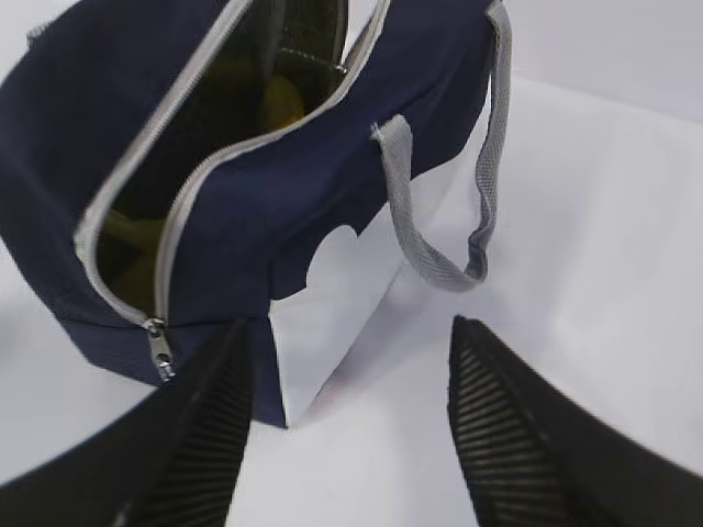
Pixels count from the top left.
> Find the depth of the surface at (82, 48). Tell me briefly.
Roughly 212 mm.
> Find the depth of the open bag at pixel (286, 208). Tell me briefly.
Roughly 217 mm.
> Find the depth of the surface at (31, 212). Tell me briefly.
Roughly 210 mm.
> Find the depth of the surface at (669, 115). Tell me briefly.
Roughly 540 mm.
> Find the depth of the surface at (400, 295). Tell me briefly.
Roughly 398 mm.
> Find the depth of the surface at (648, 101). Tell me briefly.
Roughly 543 mm.
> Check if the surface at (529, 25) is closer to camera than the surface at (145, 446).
Nope.
